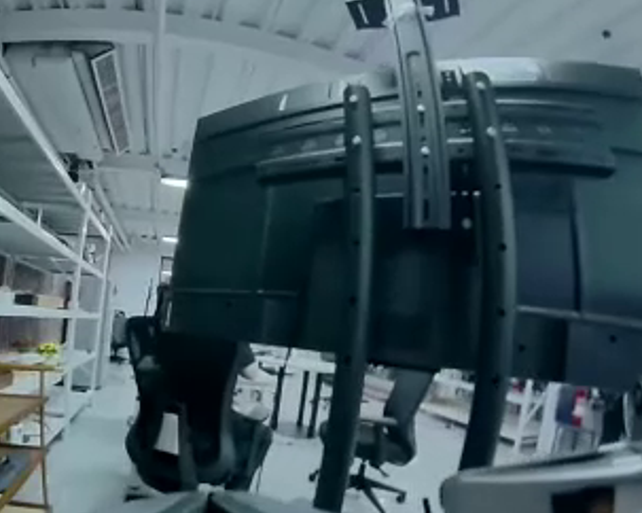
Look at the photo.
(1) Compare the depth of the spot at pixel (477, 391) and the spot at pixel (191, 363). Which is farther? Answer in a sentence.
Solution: My answer is the spot at pixel (191, 363).
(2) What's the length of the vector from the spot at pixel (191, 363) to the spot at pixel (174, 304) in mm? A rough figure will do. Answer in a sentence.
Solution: They're about 427 millimeters apart.
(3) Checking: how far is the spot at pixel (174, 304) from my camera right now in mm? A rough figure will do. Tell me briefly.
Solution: 738 millimeters.
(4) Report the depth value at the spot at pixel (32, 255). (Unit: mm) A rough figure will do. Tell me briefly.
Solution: 1719 millimeters.
